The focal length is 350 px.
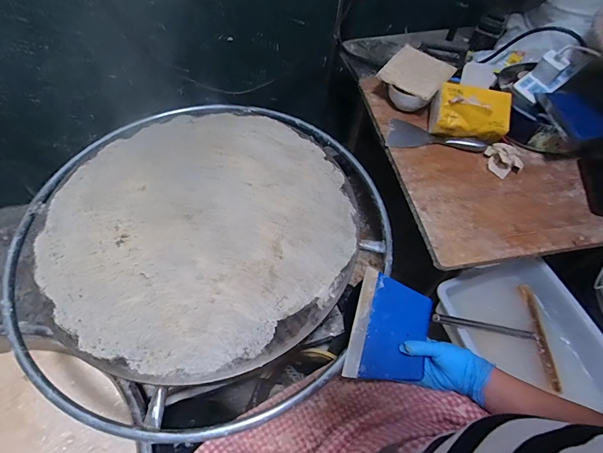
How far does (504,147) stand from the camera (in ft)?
2.529

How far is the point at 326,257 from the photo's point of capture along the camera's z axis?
24.89 inches

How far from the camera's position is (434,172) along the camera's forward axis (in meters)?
0.764

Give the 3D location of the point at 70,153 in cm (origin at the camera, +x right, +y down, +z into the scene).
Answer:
(-77.1, -24.3, 117.7)

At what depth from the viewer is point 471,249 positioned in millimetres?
672

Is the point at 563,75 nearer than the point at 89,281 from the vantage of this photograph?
No

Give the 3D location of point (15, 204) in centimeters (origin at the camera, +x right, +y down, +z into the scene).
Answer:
(-102.2, -7.7, 126.2)

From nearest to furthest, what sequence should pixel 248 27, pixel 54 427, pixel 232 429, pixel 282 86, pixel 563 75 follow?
pixel 232 429 → pixel 54 427 → pixel 563 75 → pixel 248 27 → pixel 282 86

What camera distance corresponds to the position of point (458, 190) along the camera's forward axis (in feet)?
2.423

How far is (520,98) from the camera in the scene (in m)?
0.835

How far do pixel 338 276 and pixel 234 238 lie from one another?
198 mm

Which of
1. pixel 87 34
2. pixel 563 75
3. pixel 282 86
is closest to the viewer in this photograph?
pixel 563 75

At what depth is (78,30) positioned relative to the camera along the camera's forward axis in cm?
91.0

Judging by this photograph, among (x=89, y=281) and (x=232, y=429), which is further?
(x=89, y=281)

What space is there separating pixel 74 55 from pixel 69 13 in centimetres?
11.8

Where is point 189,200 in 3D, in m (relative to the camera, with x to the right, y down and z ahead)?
(-0.217, -0.050, 0.684)

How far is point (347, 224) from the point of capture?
0.668 metres

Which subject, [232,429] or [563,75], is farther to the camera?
[563,75]

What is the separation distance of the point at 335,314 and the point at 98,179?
57.2cm

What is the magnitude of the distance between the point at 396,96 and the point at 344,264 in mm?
462

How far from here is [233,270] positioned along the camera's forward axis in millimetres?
606

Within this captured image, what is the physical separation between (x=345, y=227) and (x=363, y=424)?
0.324 metres

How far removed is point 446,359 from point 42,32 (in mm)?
1176
